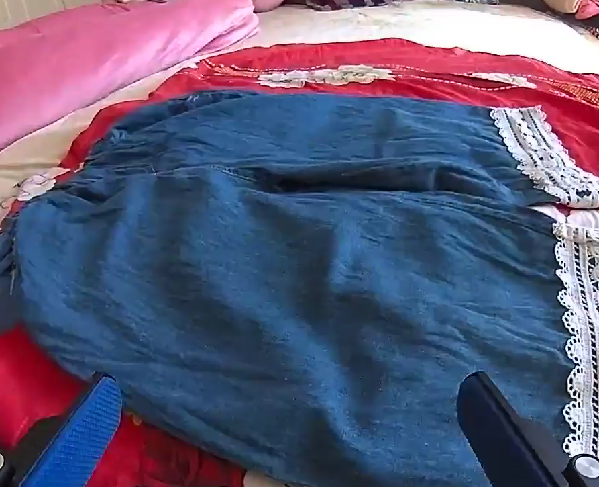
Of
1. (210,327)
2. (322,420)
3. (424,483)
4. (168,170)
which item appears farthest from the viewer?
(168,170)

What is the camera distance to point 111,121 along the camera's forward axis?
1.592 ft

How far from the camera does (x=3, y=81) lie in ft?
1.907

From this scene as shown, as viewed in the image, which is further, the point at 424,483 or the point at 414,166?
the point at 414,166

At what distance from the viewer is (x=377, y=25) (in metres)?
1.010

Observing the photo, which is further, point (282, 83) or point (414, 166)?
point (282, 83)

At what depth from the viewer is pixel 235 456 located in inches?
6.74

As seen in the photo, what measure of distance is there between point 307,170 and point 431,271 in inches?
4.85

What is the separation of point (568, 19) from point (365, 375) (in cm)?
184.6

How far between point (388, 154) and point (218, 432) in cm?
26.7

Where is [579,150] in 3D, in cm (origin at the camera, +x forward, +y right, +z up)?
(35.3, 29.4, 10.0)

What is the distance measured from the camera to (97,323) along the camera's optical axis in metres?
0.232

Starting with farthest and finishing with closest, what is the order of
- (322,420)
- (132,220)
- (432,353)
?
(132,220) > (432,353) > (322,420)

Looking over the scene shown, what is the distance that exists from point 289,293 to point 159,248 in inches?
3.93

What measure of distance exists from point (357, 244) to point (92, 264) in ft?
0.602

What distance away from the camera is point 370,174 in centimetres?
29.7

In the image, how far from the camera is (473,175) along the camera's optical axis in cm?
29.0

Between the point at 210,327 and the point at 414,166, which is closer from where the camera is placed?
the point at 210,327

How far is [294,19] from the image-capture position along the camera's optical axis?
1216 millimetres

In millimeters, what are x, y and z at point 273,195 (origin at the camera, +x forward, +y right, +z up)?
(290, -18, 34)

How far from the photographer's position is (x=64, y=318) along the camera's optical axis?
0.234m

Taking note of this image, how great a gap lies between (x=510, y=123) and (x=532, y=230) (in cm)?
21.6

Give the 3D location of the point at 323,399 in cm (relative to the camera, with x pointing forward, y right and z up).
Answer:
(17.8, 1.1, -7.0)
